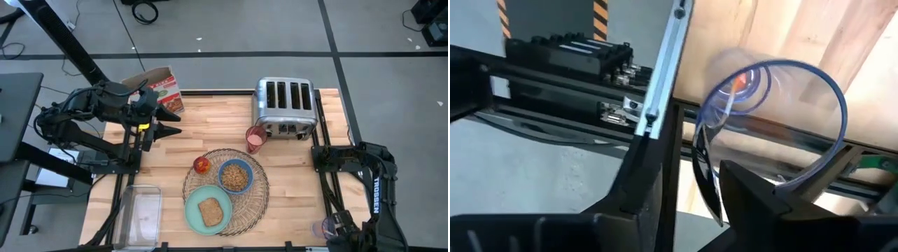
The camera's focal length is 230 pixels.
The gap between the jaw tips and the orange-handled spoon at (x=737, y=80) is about 18.3 cm.
